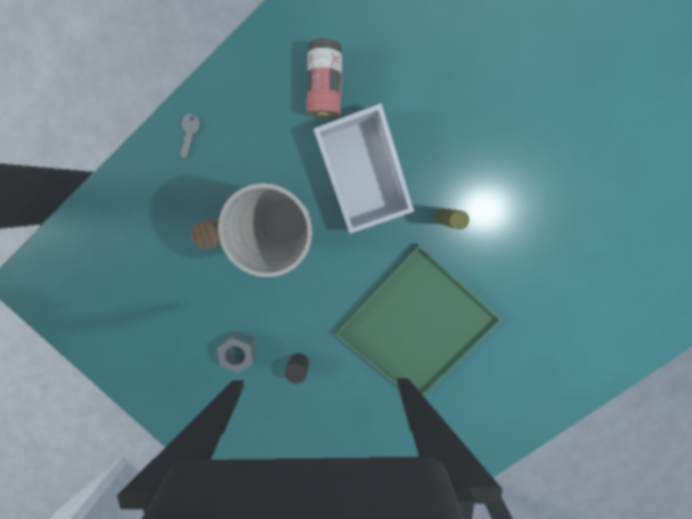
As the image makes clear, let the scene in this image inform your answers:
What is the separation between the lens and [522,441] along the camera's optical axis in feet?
1.385

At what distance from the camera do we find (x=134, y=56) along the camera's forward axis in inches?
45.66

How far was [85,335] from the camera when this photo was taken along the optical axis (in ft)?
1.261

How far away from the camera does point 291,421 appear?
41.2cm

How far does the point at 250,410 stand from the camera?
0.408m

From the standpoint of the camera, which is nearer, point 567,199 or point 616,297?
point 567,199

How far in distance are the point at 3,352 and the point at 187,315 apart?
5.523 ft

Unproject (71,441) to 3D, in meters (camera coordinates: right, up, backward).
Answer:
(-1.279, -0.850, -1.478)

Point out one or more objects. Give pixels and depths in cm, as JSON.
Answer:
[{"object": "battery", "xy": [324, 77], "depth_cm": 30.1}, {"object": "cup", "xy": [264, 230], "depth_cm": 35.0}, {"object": "cap", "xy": [297, 367], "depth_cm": 36.9}, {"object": "nut", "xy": [231, 358], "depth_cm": 38.3}, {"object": "tray", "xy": [365, 168], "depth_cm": 34.7}, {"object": "cylinder", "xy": [451, 219], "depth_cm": 30.7}]

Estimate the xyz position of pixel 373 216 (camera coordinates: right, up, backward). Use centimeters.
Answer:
(3.1, 4.8, -35.8)

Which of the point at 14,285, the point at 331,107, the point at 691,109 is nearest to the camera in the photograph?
the point at 331,107

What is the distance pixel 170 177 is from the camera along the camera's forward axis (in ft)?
1.145

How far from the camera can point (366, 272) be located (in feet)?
1.226

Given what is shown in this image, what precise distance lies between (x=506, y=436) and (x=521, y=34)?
0.466 meters

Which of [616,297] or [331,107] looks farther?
[616,297]

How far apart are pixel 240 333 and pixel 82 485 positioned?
190.2 cm

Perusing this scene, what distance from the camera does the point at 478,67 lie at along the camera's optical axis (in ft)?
1.088

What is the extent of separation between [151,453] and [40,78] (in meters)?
1.622
